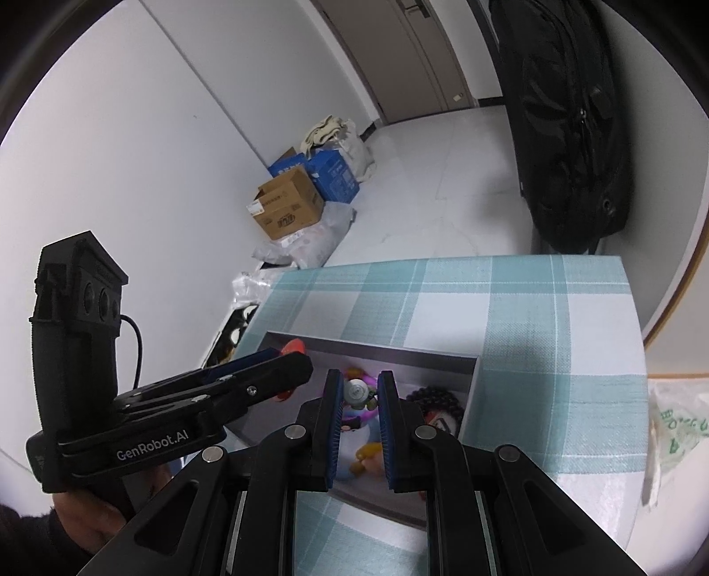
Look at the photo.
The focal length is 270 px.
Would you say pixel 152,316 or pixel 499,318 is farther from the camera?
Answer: pixel 152,316
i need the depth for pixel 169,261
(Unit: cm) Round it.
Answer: 85 cm
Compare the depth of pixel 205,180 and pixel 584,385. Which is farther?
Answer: pixel 205,180
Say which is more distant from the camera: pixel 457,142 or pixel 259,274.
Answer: pixel 457,142
